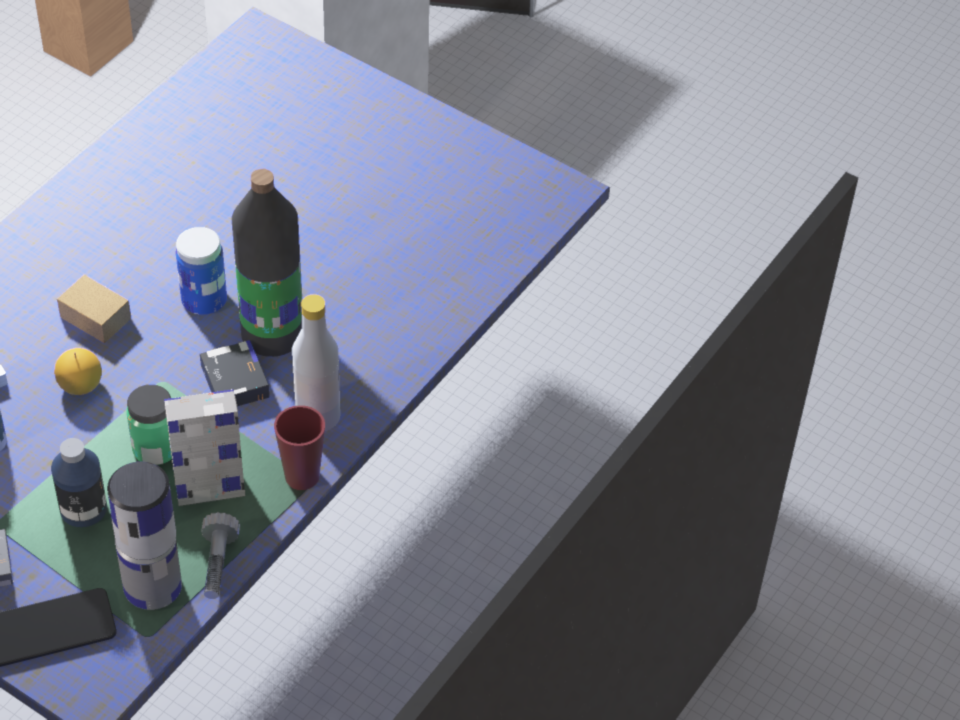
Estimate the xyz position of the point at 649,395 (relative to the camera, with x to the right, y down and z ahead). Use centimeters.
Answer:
(31.8, 6.7, 402.7)

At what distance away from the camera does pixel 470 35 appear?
4.65 meters

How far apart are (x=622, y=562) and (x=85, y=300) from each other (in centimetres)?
83.2

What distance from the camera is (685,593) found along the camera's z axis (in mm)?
3198

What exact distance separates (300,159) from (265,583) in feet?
2.83

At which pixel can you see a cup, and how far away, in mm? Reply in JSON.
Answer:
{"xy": [300, 445], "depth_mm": 2741}

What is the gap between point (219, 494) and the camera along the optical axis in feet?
9.21

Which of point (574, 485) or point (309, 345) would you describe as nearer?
point (309, 345)

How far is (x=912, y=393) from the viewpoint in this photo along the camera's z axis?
159.43 inches

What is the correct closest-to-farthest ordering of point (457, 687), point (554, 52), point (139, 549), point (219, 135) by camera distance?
1. point (457, 687)
2. point (139, 549)
3. point (219, 135)
4. point (554, 52)

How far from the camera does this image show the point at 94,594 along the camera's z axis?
106.60 inches

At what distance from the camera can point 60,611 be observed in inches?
105.91

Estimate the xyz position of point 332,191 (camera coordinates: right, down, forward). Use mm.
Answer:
(-219, -250, 3183)

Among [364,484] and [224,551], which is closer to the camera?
[224,551]

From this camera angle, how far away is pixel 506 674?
2577mm

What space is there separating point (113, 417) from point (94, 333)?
0.14 meters

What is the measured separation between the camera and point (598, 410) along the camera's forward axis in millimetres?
4000

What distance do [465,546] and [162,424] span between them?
110.8 centimetres
